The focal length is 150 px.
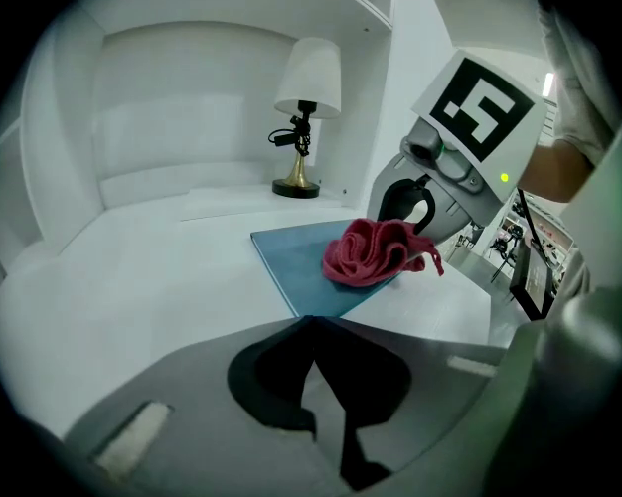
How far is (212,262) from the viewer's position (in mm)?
149

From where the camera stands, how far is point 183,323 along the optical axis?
0.089 metres

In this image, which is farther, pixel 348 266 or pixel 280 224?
pixel 280 224

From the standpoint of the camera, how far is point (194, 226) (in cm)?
20.5

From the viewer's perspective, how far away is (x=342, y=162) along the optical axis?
39.7 cm

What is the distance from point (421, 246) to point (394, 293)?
0.075 metres

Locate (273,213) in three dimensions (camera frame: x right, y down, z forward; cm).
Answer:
(-7.4, -7.0, 28.6)

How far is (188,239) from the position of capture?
0.176 m

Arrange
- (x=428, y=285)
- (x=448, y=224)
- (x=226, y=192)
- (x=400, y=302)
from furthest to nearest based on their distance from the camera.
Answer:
(x=226, y=192) > (x=428, y=285) > (x=400, y=302) > (x=448, y=224)

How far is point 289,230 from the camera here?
226 millimetres

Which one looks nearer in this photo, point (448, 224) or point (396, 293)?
point (448, 224)

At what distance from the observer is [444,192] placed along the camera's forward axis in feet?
0.324

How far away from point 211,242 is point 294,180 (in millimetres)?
270

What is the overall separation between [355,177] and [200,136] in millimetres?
441

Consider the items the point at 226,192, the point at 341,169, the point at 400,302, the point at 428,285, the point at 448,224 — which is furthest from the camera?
the point at 341,169

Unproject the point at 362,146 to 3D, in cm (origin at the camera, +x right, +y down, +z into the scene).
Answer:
(13.2, -26.2, 33.0)

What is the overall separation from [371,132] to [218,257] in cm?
41.3

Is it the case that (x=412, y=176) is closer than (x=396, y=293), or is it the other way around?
(x=412, y=176)

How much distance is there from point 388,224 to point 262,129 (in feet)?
1.533

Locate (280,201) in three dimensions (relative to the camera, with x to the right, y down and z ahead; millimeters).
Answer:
(-68, -106, 324)

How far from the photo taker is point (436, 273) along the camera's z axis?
0.638ft

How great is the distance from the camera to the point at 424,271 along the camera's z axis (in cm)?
19.4

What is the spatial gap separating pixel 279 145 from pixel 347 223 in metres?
0.278
